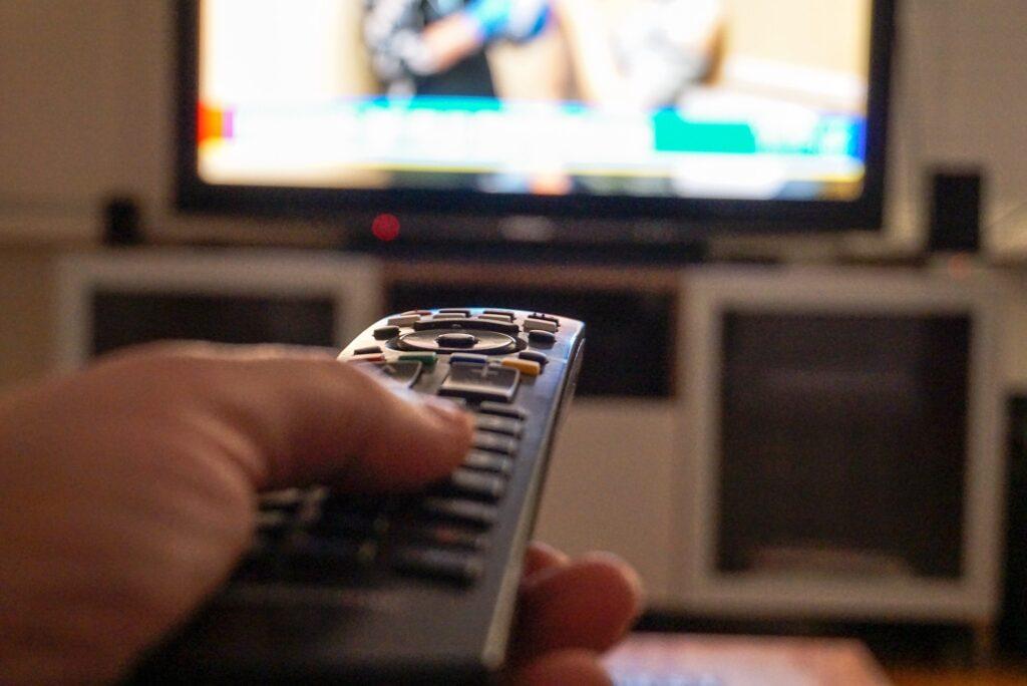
Can you estimate how far the round center button seen at <458, 341> is from the rubber button seen at <439, 564>, in centimetres? 8.3 centimetres.
Along the viewing direction, how far away is the round center button seen at <458, 341>, in centimetres? 29.3 centimetres.
How far from the camera would you say the rubber button seen at <439, 564> is, in centimetres? 21.5 centimetres.
